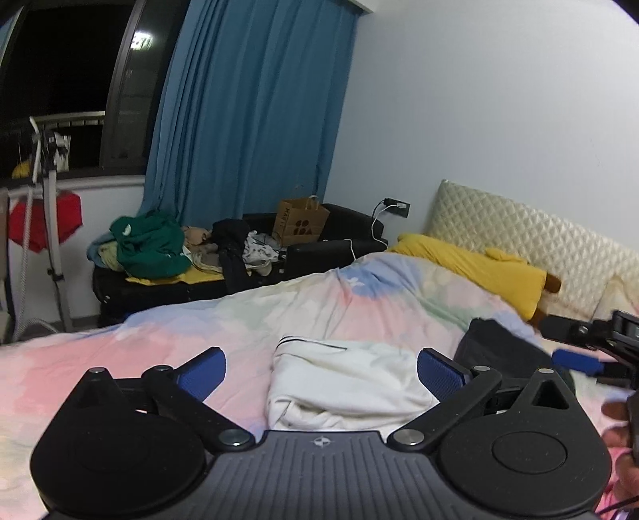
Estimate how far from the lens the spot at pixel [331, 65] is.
172.9 cm
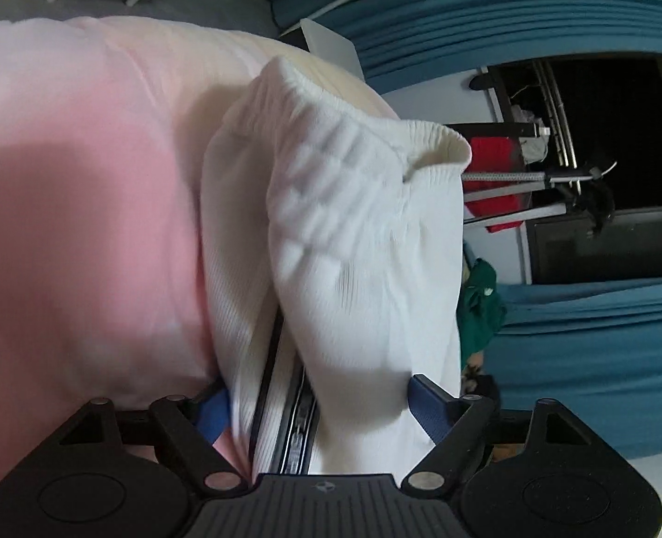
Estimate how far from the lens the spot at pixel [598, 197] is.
86.3 cm
